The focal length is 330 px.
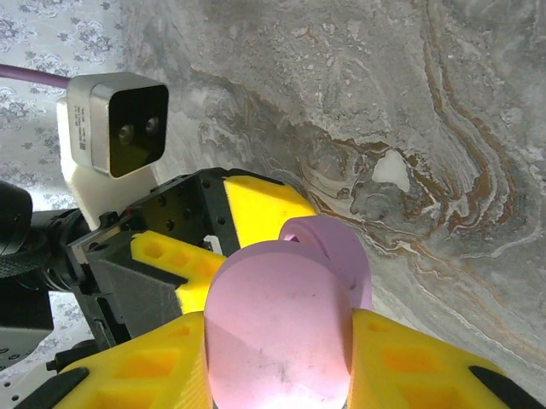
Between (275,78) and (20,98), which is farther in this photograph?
(20,98)

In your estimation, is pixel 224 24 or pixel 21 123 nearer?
pixel 224 24

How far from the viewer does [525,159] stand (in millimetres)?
117

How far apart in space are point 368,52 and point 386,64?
0.013 meters

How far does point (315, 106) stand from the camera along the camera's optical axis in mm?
198

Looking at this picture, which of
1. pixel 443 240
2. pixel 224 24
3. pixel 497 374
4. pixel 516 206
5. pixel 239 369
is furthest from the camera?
pixel 224 24

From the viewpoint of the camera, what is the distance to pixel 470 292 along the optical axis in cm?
13.8

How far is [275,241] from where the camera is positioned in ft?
0.292

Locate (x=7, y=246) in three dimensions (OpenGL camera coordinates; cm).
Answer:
(-14.5, -2.3, -17.9)

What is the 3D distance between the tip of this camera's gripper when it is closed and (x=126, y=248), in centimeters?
7.5

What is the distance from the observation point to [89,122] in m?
0.142

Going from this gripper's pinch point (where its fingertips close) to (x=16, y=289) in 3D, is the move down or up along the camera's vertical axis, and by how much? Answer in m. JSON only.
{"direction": "down", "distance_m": 0.020}

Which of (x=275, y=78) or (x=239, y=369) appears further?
(x=275, y=78)

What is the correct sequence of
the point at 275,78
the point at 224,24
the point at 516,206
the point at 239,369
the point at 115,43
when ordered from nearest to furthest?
the point at 239,369 < the point at 516,206 < the point at 275,78 < the point at 224,24 < the point at 115,43

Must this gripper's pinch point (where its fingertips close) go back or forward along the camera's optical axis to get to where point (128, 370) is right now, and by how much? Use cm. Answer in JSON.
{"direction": "back", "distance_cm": 2.4}

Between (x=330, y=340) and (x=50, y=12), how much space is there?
25.75 inches

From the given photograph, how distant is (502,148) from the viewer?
12.2cm

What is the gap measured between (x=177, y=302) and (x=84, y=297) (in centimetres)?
6.4

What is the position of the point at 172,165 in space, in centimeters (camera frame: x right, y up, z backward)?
(-12.4, 4.8, -40.6)

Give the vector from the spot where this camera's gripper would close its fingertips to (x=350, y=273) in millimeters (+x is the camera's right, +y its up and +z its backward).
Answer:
(24, 13, -16)

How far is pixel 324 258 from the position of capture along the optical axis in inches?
3.35

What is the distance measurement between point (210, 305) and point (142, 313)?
0.060 meters

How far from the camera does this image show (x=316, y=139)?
0.659ft

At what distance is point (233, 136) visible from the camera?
281mm

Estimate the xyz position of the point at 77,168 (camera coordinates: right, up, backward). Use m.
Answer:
(-0.093, 0.017, -0.156)

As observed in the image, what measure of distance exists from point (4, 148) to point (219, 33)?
1.528 ft

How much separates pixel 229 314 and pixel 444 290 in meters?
0.108
